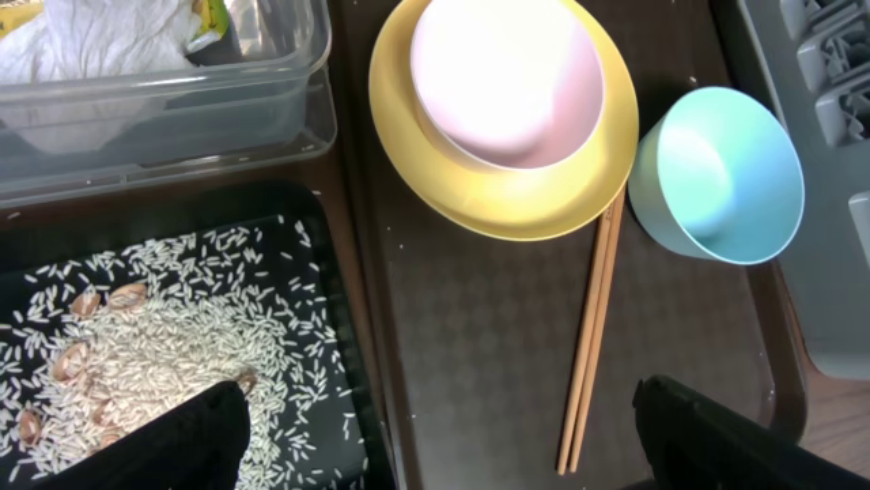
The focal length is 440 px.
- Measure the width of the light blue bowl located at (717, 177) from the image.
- Approx. 11.7 centimetres.
